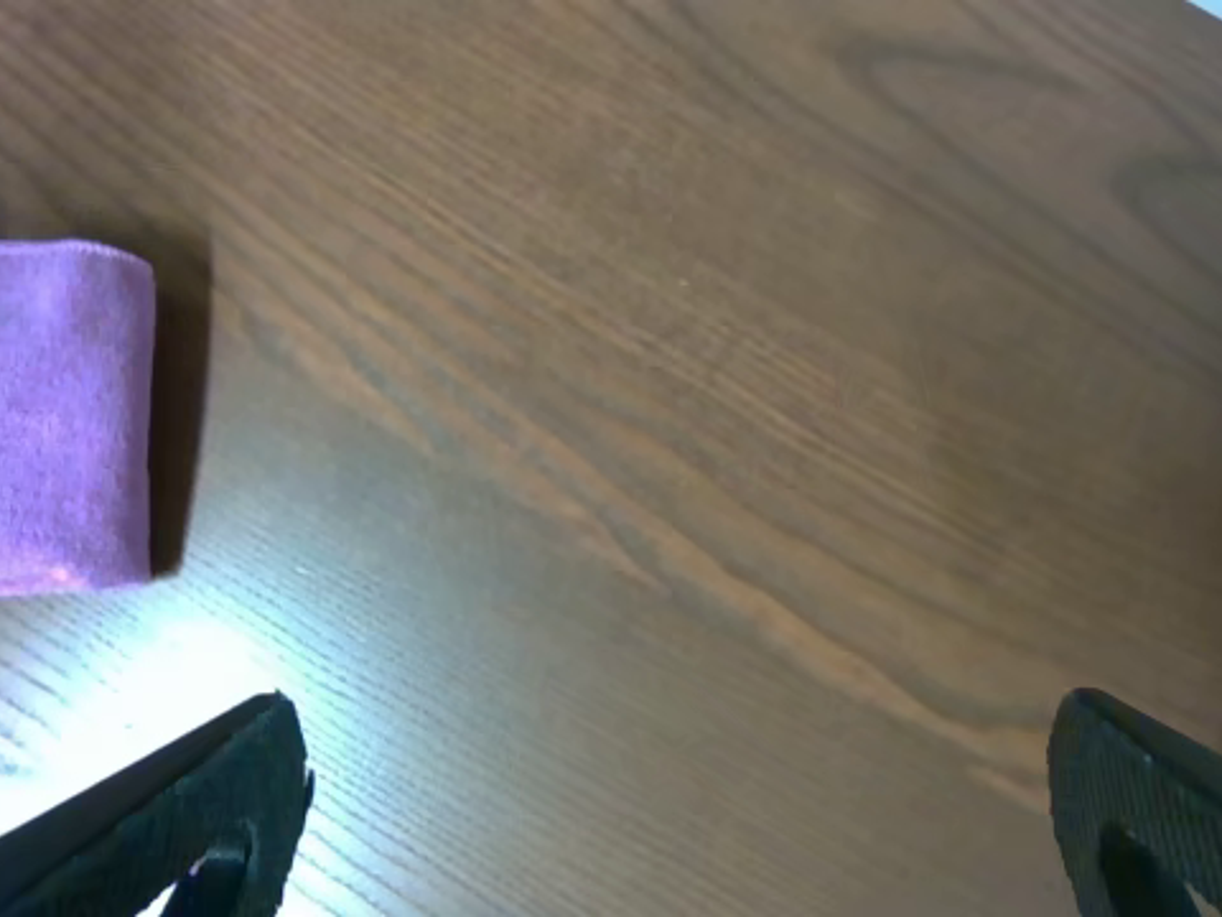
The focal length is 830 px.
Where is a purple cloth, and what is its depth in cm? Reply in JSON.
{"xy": [6, 378], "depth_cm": 28.8}
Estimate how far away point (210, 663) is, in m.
0.324
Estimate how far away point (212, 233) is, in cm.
34.5
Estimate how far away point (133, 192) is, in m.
0.346
